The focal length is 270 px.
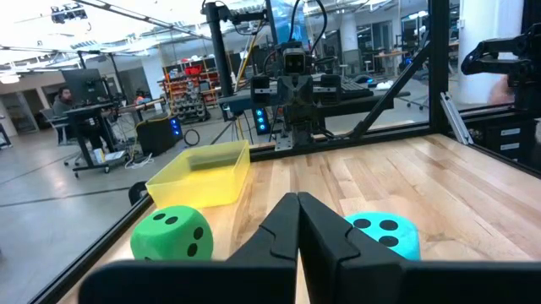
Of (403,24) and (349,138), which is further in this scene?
(403,24)

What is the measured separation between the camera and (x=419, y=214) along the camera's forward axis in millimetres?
403

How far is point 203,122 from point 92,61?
221.3 cm

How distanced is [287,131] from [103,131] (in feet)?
14.913

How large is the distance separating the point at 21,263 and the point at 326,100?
9.481ft

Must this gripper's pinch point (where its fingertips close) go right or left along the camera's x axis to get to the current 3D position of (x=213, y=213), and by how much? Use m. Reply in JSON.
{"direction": "left", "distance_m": 0.124}

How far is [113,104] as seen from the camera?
4.411 metres

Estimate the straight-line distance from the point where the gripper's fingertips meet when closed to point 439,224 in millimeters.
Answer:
352

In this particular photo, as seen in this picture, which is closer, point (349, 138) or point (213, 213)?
point (213, 213)

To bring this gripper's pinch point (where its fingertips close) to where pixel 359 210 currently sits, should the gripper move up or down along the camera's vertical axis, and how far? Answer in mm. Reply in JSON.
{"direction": "down", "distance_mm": 72}

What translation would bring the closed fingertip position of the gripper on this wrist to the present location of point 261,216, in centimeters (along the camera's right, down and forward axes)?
(-3.0, 9.0, 37.1)

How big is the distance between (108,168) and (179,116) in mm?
1548

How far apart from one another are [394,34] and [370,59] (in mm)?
529

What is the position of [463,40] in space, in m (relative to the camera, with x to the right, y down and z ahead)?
(2.521, -1.502, 3.577)

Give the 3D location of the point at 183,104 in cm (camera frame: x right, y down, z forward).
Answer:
(-171.2, -96.0, 521.8)

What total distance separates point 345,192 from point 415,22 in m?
4.910

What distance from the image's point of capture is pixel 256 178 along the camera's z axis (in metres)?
0.652

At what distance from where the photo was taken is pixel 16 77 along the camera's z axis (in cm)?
477.0

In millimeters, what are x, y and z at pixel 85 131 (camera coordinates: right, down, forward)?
(-2965, -369, 4305)

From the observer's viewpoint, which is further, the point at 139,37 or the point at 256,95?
the point at 139,37

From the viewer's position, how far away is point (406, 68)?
69.2 cm

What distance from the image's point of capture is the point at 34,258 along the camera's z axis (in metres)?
2.246

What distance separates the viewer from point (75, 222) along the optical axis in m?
2.792

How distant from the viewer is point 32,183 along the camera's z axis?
172.52 inches

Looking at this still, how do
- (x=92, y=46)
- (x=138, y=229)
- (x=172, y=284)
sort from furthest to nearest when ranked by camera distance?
(x=92, y=46) > (x=138, y=229) > (x=172, y=284)

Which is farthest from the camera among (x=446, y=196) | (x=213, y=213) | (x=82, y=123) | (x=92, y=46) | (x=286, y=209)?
(x=92, y=46)

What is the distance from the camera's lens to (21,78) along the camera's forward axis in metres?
4.936
